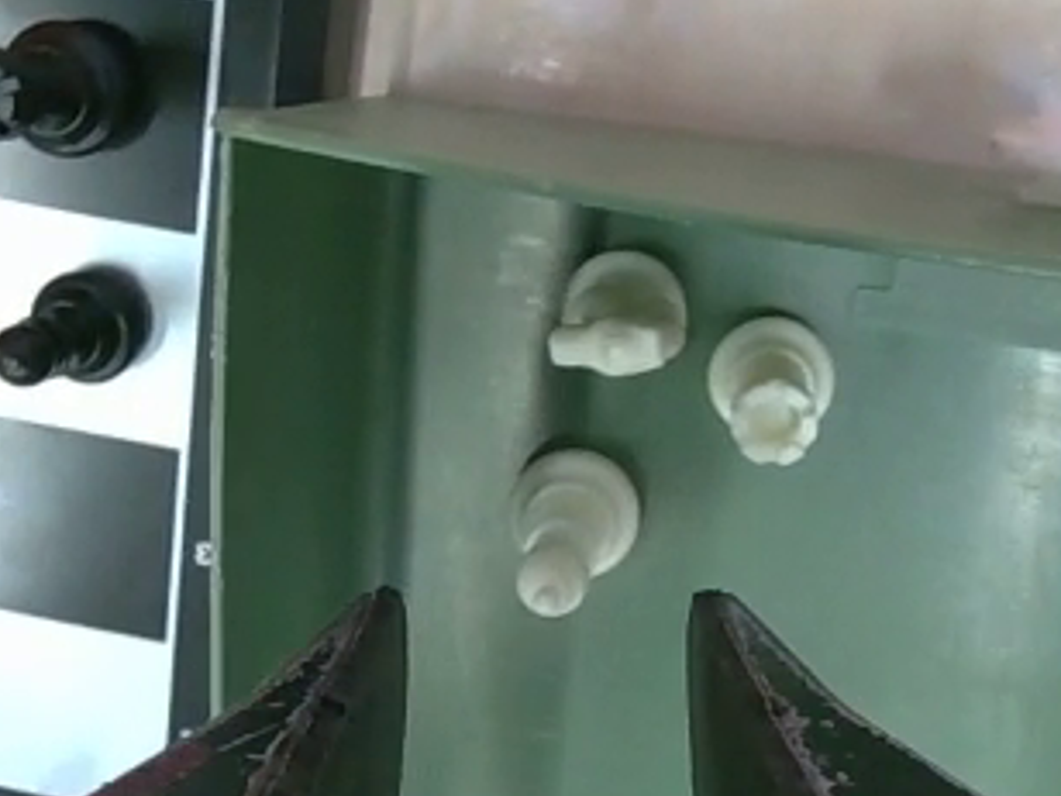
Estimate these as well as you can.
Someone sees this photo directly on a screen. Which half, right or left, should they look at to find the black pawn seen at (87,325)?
left
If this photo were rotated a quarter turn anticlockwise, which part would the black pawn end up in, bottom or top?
bottom
